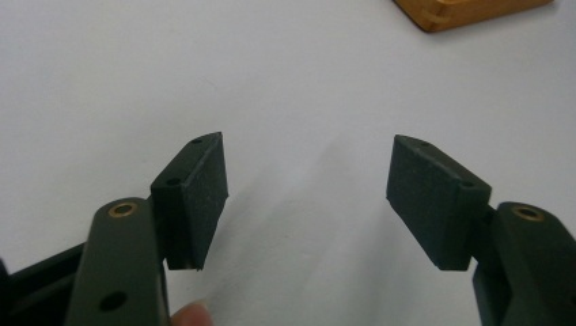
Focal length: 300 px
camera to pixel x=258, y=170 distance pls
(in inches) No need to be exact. 5 inches
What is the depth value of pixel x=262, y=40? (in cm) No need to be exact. 17 centimeters
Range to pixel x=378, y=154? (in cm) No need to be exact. 14 centimeters
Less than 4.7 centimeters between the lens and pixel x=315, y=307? no
